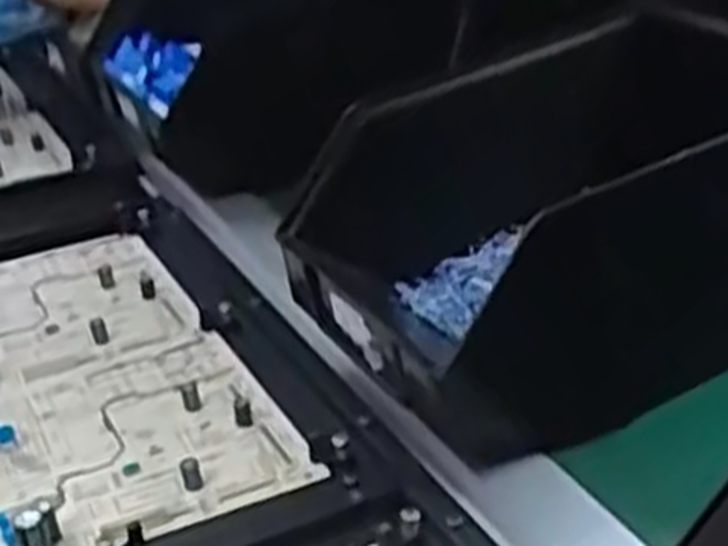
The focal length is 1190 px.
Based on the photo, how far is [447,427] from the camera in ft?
1.558

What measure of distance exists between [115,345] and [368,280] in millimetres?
145

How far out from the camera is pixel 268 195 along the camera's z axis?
30.56 inches

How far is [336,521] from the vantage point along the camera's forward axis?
1.584 ft

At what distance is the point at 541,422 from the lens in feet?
1.610

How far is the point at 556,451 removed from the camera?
504 mm

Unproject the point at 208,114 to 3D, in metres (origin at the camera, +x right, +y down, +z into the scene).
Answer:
(-0.096, -0.098, 0.748)

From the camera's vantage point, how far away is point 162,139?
0.765 metres

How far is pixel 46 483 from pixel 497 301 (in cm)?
22.6

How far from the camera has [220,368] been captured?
1.975 feet

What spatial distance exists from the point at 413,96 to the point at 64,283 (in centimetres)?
25.2

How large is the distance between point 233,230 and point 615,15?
0.921ft

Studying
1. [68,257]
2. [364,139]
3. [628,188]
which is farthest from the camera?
[68,257]

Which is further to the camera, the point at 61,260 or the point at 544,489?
the point at 61,260

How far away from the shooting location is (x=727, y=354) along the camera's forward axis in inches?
20.30

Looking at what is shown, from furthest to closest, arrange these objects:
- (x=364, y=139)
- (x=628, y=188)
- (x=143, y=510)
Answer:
1. (x=364, y=139)
2. (x=143, y=510)
3. (x=628, y=188)

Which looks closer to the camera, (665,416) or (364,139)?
(665,416)

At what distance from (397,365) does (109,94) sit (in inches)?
19.70

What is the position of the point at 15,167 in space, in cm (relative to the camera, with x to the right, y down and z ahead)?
(-25.8, -7.8, 89.8)

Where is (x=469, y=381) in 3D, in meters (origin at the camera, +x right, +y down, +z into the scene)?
(0.041, 0.042, 0.460)

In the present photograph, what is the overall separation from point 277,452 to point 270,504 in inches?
1.50

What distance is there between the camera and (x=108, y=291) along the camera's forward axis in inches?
27.13

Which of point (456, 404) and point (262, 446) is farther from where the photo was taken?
point (262, 446)
